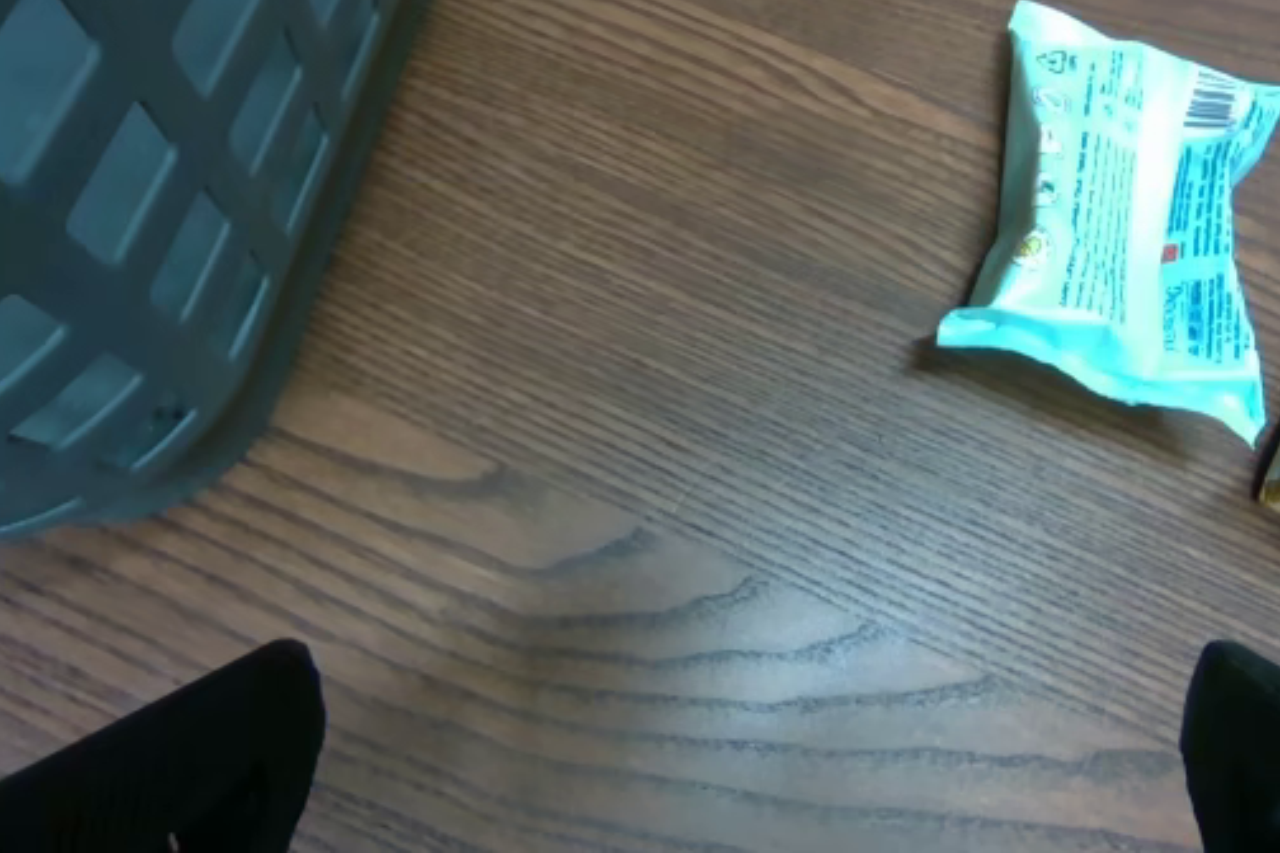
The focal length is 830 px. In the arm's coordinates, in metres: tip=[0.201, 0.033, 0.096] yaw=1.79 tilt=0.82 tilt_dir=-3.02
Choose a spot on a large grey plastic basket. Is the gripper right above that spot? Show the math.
Large grey plastic basket: at (163, 74)
Going straight down, the gripper lands at: (683, 698)
Error right in the image ≈ -0.086 m
Error up in the image ≈ 0.086 m
Image right, in the arm's axes = (cos(yaw), sin(yaw)) = (cos(1.79), sin(1.79)) = (-0.217, 0.976)
Image up, in the arm's axes = (-sin(yaw), cos(yaw)) = (-0.976, -0.217)
Move = error right × image right + error up × image up = -0.086 × (-0.217, 0.976) + 0.086 × (-0.976, -0.217) = (-0.065, -0.103) m
New position = tip + move = (0.201, 0.033) + (-0.065, -0.103) = (0.136, -0.070) m
Length of the move = √((-0.065)² + (-0.103)²) = 0.122 m
Lined up (within 0.02 m)? 0.122 ≥ 0.02, so no
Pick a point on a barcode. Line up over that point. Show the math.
Barcode: at (1212, 100)
Going straight down, the gripper lands at: (683, 698)
Error right in the image ≈ 0.148 m
Error up in the image ≈ 0.167 m
Image right, in the arm's axes = (cos(yaw), sin(yaw)) = (cos(1.79), sin(1.79)) = (-0.217, 0.976)
Image up, in the arm's axes = (-sin(yaw), cos(yaw)) = (-0.976, -0.217)
Move = error right × image right + error up × image up = 0.148 × (-0.217, 0.976) + 0.167 × (-0.976, -0.217) = (-0.195, 0.108) m
New position = tip + move = (0.201, 0.033) + (-0.195, 0.108) = (0.006, 0.141) m
Length of the move = √((-0.195)² + 0.108²) = 0.223 m
Lined up to begin with (within 0.02 m)? 0.223 ≥ 0.02, so no
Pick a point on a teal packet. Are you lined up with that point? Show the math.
Teal packet: at (1139, 130)
Going straight down, the gripper lands at: (683, 698)
Error right in the image ≈ 0.123 m
Error up in the image ≈ 0.154 m
Image right, in the arm's axes = (cos(yaw), sin(yaw)) = (cos(1.79), sin(1.79)) = (-0.217, 0.976)
Image up, in the arm's axes = (-sin(yaw), cos(yaw)) = (-0.976, -0.217)
Move = error right × image right + error up × image up = 0.123 × (-0.217, 0.976) + 0.154 × (-0.976, -0.217) = (-0.177, 0.087) m
New position = tip + move = (0.201, 0.033) + (-0.177, 0.087) = (0.024, 0.120) m
Length of the move = √((-0.177)² + 0.087²) = 0.197 m
Lined up (within 0.02 m)? 0.197 ≥ 0.02, so no
